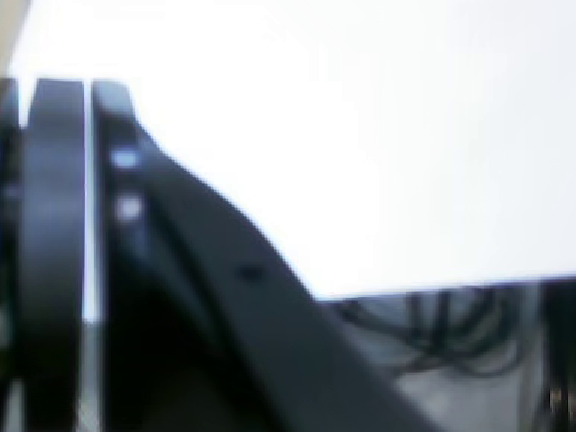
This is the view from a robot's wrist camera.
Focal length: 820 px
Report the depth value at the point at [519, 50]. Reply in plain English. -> Roughly 22.1 cm from the viewpoint.
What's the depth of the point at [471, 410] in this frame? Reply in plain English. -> Its depth is about 104.3 cm.
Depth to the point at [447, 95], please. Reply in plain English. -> I'd estimate 21.4 cm.
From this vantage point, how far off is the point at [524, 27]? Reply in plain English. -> It's roughly 22.1 cm from the lens.
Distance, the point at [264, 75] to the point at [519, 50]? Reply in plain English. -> My estimate is 6.4 cm.
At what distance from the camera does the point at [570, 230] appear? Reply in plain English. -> Roughly 22.4 cm.
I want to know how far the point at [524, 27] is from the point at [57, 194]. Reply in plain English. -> My estimate is 16.2 cm.
